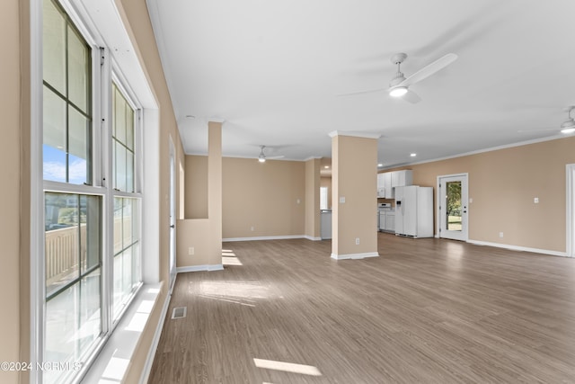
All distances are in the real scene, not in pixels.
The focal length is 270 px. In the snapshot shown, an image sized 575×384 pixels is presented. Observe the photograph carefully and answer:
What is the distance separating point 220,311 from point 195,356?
33.6 inches

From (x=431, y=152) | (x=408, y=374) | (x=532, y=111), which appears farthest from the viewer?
(x=431, y=152)

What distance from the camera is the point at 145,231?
2.24 metres

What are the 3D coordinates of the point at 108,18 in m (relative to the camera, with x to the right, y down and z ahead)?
(-0.78, -0.75, 1.18)

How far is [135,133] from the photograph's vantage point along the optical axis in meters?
2.21

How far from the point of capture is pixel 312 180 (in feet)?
27.5

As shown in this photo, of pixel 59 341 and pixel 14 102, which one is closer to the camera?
pixel 14 102

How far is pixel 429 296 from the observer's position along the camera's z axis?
134 inches

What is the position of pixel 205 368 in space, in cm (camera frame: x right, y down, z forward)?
(-60, 128, 198)

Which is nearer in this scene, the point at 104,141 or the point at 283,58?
the point at 104,141

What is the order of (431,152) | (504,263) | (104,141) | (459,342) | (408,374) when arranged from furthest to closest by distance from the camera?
(431,152) → (504,263) → (459,342) → (408,374) → (104,141)

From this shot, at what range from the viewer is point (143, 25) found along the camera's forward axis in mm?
1735

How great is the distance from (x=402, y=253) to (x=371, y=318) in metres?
3.83

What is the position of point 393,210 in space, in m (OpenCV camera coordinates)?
(3.76, 0.67, 9.72)

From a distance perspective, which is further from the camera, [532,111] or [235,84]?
[532,111]

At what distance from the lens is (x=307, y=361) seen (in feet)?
6.75

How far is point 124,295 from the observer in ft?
6.22

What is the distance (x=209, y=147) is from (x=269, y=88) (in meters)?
1.82

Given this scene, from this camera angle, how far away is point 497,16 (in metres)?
2.03

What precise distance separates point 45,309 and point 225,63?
2529mm

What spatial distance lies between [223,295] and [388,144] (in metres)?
5.15

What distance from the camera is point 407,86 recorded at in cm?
267

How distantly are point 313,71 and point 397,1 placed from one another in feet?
3.70
